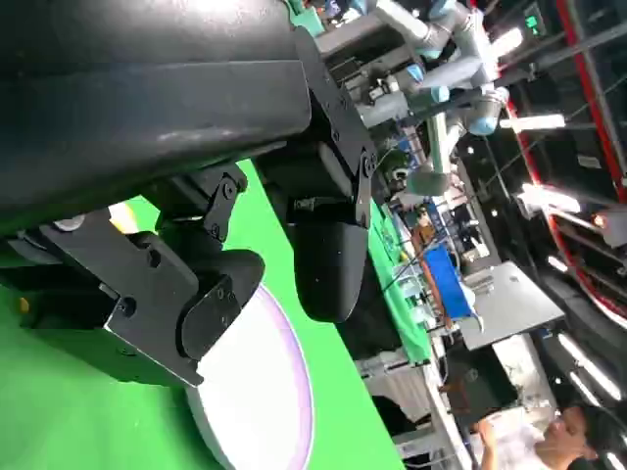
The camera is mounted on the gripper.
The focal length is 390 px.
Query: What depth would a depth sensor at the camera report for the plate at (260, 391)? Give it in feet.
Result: 1.2 ft.
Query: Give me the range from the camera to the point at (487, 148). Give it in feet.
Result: 18.1 ft.
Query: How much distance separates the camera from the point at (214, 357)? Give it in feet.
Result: 1.1 ft.
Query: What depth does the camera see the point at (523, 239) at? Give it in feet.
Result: 18.2 ft.
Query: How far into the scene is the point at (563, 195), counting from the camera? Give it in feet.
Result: 15.9 ft.
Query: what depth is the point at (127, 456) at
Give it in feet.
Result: 0.7 ft.
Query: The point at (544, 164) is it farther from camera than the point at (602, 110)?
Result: Yes.
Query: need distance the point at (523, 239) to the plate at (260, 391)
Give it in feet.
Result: 19.6 ft.
